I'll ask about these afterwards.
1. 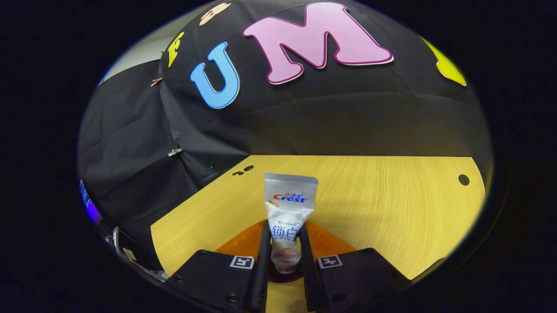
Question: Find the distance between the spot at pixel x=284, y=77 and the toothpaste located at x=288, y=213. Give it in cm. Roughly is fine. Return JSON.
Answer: {"estimate_cm": 40}

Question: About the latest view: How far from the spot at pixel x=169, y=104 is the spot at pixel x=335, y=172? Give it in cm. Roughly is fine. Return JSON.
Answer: {"estimate_cm": 108}

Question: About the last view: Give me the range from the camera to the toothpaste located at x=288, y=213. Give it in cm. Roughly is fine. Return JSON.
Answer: {"estimate_cm": 13}

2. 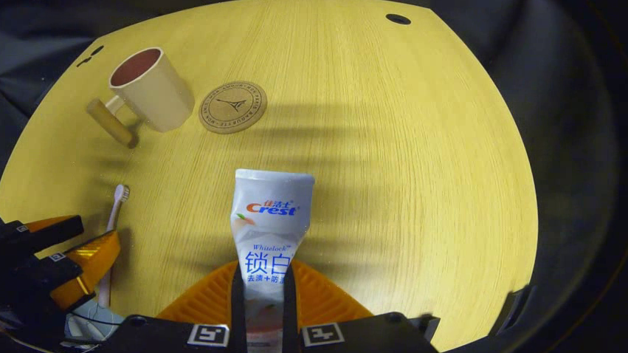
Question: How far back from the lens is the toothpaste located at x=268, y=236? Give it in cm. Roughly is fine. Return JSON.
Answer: {"estimate_cm": 13}

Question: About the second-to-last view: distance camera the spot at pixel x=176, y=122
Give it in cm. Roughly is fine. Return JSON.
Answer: {"estimate_cm": 71}

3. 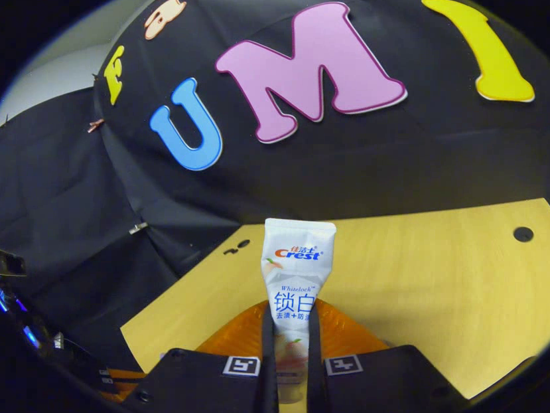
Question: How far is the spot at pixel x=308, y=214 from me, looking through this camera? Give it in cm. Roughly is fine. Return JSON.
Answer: {"estimate_cm": 66}

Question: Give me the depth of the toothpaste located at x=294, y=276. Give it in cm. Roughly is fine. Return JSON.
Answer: {"estimate_cm": 13}

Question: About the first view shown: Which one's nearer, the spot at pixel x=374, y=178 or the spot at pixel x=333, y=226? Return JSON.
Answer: {"estimate": "spot at pixel x=333, y=226"}

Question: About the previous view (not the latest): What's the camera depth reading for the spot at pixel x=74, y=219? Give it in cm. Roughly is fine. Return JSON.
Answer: {"estimate_cm": 16}

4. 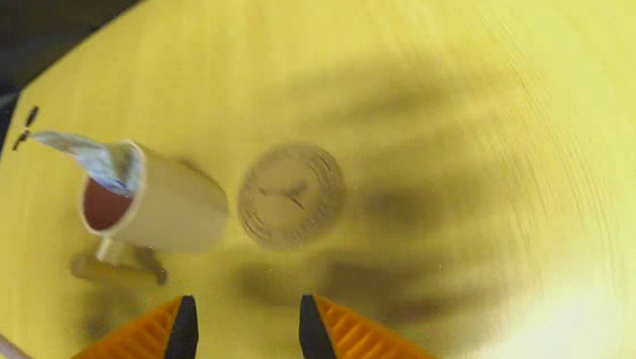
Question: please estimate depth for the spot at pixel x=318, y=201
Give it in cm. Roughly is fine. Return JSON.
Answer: {"estimate_cm": 27}

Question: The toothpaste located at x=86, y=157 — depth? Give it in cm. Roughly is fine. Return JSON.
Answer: {"estimate_cm": 19}

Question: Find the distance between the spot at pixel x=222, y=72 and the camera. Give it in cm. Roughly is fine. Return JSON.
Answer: {"estimate_cm": 36}

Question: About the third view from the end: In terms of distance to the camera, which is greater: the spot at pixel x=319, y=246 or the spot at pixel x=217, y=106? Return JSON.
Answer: {"estimate": "spot at pixel x=217, y=106"}

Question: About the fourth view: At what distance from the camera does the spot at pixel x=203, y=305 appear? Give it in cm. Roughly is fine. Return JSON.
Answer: {"estimate_cm": 28}

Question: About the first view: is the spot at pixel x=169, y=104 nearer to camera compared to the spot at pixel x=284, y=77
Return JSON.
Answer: {"estimate": false}

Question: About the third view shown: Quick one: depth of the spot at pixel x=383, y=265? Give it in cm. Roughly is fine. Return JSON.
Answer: {"estimate_cm": 38}

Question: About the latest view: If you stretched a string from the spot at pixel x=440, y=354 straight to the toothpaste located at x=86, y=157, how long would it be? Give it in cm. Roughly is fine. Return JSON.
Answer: {"estimate_cm": 27}

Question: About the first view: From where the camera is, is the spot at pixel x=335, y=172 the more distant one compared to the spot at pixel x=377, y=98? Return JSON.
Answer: {"estimate": true}

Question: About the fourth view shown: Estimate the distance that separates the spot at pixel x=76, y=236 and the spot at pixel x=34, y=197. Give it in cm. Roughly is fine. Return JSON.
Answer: {"estimate_cm": 18}

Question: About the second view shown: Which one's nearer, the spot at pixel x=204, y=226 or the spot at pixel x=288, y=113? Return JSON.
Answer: {"estimate": "spot at pixel x=204, y=226"}

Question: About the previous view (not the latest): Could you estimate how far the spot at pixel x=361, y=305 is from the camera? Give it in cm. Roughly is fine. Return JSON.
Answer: {"estimate_cm": 31}

